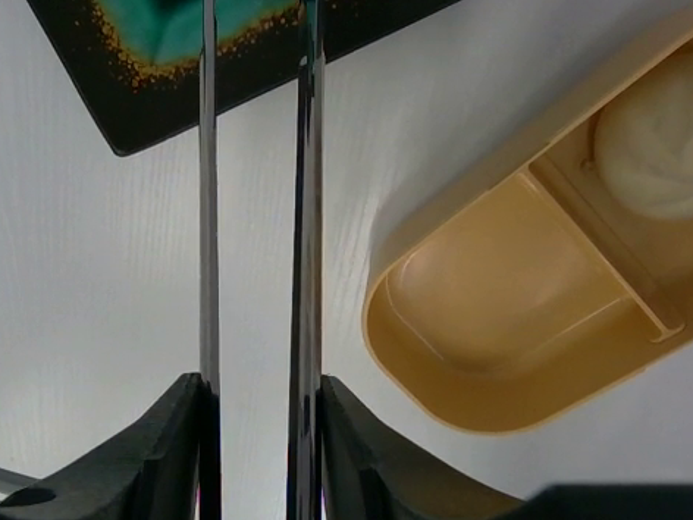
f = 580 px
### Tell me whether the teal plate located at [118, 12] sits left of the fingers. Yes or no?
Yes.

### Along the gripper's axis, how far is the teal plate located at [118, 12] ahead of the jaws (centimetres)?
16 centimetres ahead.

